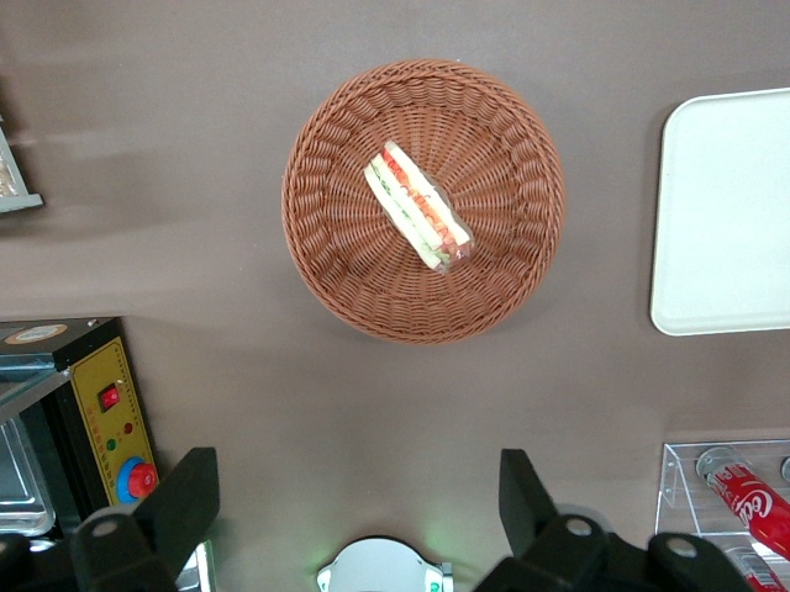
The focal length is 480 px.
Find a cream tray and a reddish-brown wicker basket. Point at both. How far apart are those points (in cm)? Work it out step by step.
Cream tray: pixel (727, 209), depth ≈ 53.0 cm
Reddish-brown wicker basket: pixel (321, 209), depth ≈ 55.0 cm
Difference in the image plane ≈ 45.5 cm
Depth difference = 55.0 − 53.0 = 2.0 cm
Total distance = √(difference in the image plane² + depth difference²) = √(45.5² + 2.0²) = 45.5 cm
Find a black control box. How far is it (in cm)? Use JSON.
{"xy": [105, 407], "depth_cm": 58.7}
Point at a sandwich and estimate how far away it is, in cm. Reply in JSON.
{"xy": [420, 206], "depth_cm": 46.1}
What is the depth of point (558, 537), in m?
0.10
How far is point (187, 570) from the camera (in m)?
0.72
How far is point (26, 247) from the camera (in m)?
0.60
